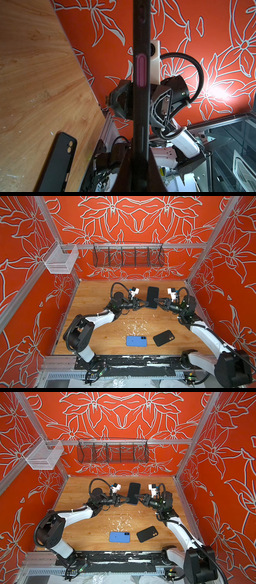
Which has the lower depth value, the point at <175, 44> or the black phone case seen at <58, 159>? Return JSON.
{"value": "black phone case seen at <58, 159>"}

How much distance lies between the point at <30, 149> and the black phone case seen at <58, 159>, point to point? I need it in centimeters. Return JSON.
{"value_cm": 7.6}

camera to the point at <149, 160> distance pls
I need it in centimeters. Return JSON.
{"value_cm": 7.6}

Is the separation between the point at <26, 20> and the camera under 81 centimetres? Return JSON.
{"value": true}

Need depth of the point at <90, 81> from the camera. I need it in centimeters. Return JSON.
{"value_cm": 66.2}

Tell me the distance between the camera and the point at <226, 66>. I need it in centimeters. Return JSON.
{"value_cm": 56.2}

